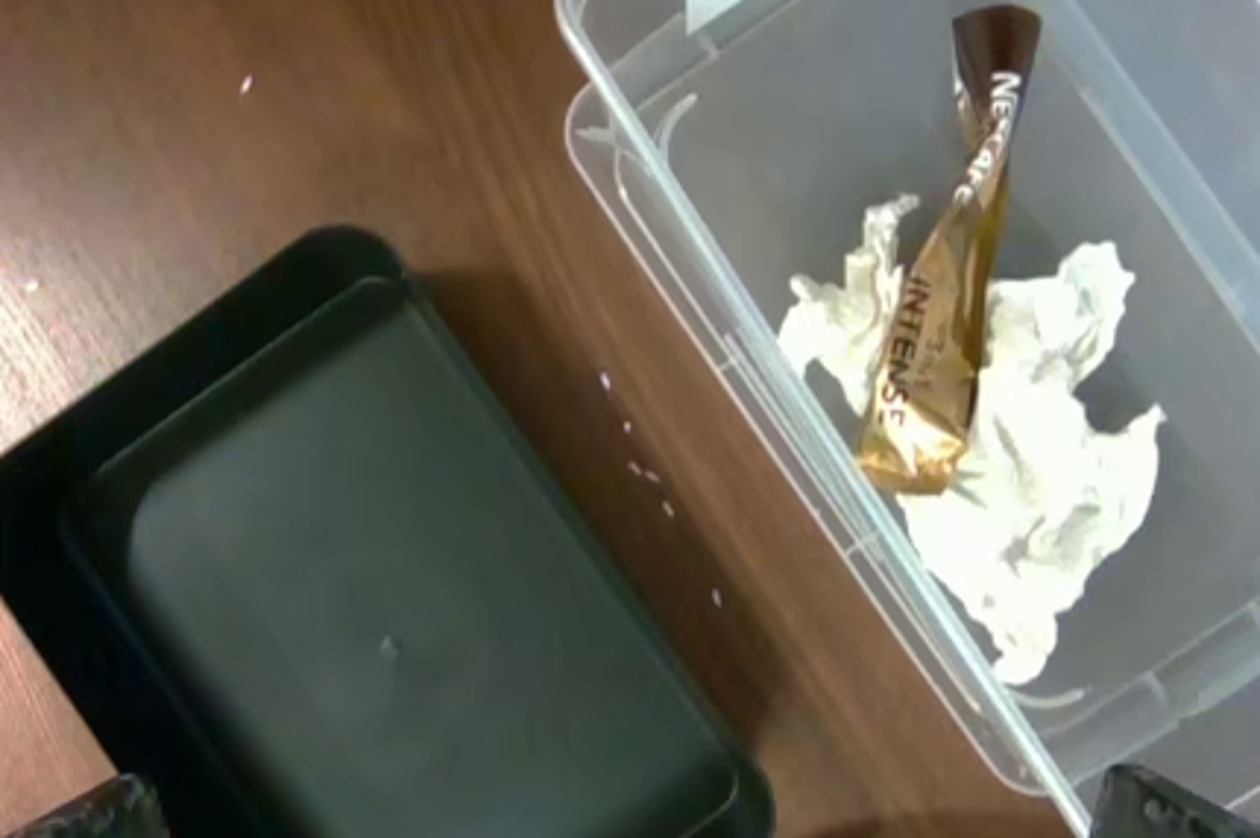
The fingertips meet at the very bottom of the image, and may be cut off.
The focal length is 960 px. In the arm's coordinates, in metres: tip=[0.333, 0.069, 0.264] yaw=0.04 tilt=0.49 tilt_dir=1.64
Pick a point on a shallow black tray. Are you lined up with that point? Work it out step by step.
Shallow black tray: at (338, 628)
Going straight down, the gripper lands at: (648, 598)
Gap right in the image ≈ -0.121 m
Gap up in the image ≈ -0.013 m
Image right, in the arm's axes = (cos(yaw), sin(yaw)) = (cos(0.04), sin(0.04)) = (0.999, 0.040)
Image up, in the arm's axes = (-sin(yaw), cos(yaw)) = (-0.040, 0.999)
Move = gap right · image right + gap up · image up = -0.121 · (0.999, 0.040) + (-0.013) · (-0.040, 0.999) = (-0.120, -0.018) m
New position = tip + move = (0.333, 0.069) + (-0.120, -0.018) = (0.213, 0.051) m
Distance to move = √((-0.120)² + (-0.018)²) = 0.121 m
Lined up (within 0.02 m)? 0.121 ≥ 0.02, so no
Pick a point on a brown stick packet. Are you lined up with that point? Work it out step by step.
Brown stick packet: at (912, 440)
Going straight down, the gripper lands at: (648, 598)
Gap right in the image ≈ 0.092 m
Gap up in the image ≈ 0.058 m
Image right, in the arm's axes = (cos(yaw), sin(yaw)) = (cos(0.04), sin(0.04)) = (0.999, 0.040)
Image up, in the arm's axes = (-sin(yaw), cos(yaw)) = (-0.040, 0.999)
Move = gap right · image right + gap up · image up = 0.092 · (0.999, 0.040) + 0.058 · (-0.040, 0.999) = (0.090, 0.062) m
New position = tip + move = (0.333, 0.069) + (0.090, 0.062) = (0.423, 0.131) m
Distance to move = √(0.090² + 0.062²) = 0.109 m
Lined up (within 0.02 m)? 0.109 ≥ 0.02, so no
